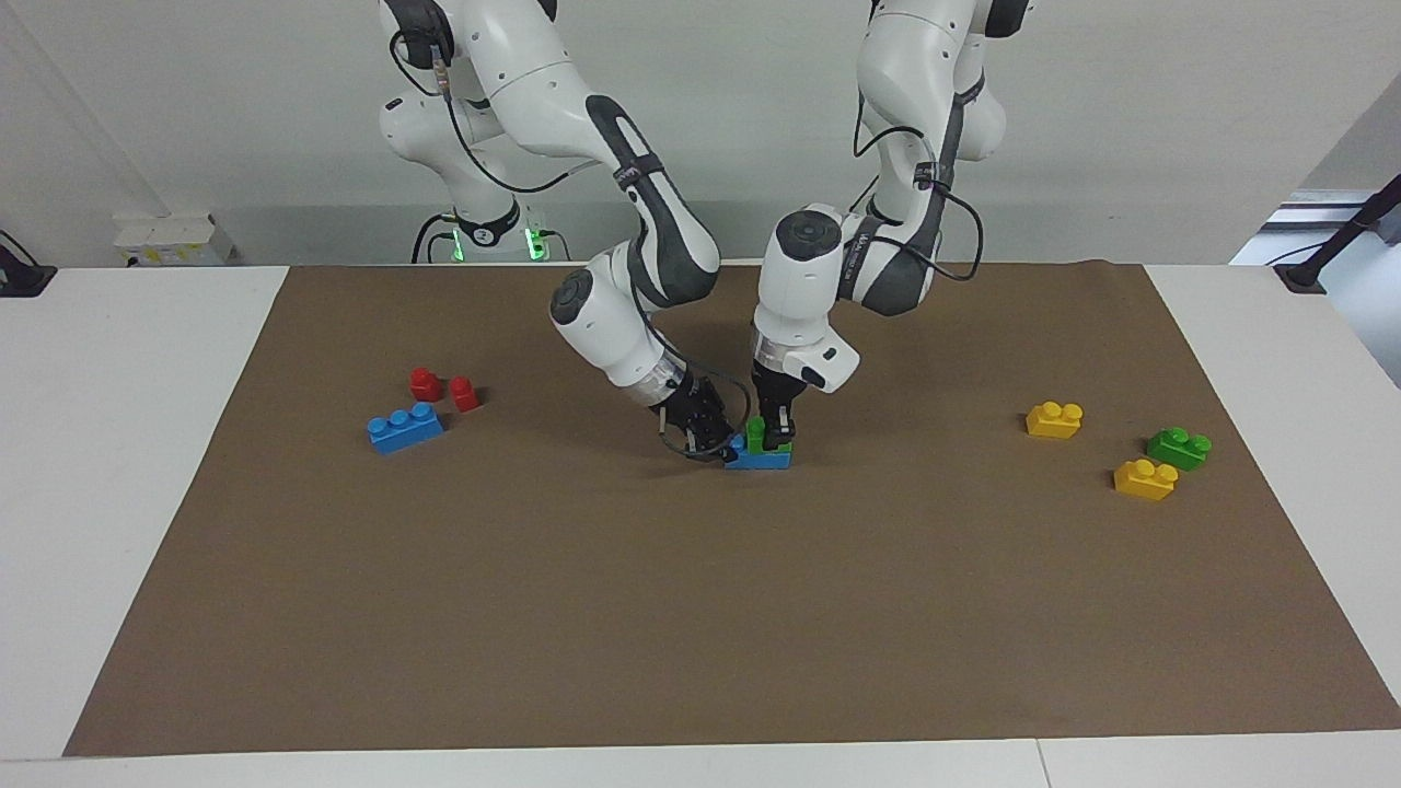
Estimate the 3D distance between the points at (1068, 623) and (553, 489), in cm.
71.6
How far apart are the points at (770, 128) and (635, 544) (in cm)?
123.3
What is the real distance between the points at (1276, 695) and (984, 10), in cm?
91.7
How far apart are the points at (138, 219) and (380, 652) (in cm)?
171.0
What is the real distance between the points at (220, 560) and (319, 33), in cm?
119.3
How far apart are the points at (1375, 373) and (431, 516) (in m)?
1.55
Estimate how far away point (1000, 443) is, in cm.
102.4
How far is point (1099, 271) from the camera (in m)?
1.24
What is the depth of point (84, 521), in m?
0.93
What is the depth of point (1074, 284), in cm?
123.2
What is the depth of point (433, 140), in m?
1.08
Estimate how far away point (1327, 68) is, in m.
1.66
